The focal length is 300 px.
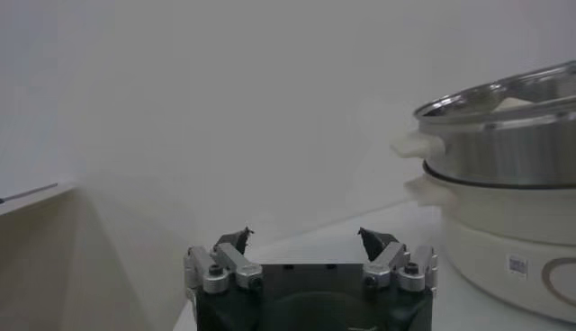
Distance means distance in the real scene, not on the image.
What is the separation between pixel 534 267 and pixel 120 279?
81.6 cm

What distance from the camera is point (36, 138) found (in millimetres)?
647

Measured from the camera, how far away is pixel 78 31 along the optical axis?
1.974 feet

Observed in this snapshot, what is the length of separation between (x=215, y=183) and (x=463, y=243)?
49.8 cm

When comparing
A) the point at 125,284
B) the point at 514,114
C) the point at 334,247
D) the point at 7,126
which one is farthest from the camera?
the point at 125,284

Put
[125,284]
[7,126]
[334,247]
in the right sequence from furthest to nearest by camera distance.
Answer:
[125,284]
[7,126]
[334,247]

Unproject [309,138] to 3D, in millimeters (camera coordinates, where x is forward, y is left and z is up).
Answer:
(656, -44, 63)

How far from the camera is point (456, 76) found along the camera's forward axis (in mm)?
639

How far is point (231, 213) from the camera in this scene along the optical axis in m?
0.69

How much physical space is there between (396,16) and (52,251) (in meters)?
0.95

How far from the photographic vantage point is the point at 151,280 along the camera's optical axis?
2.399 ft

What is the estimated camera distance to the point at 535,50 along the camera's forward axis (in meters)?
0.64

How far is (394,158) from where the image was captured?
67.1 cm

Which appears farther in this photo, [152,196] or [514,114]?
[152,196]

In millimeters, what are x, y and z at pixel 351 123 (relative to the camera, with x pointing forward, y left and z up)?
(651, -136, 95)

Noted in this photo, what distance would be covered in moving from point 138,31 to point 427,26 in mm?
599

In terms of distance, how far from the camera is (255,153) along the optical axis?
0.66m

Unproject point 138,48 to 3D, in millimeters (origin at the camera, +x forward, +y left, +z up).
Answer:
(611, 315, 246)

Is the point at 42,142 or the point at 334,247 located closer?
the point at 334,247

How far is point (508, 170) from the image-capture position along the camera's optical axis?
10.67 inches

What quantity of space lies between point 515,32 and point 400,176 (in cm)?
38.5

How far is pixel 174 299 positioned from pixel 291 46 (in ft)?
2.20

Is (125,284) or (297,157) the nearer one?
(297,157)
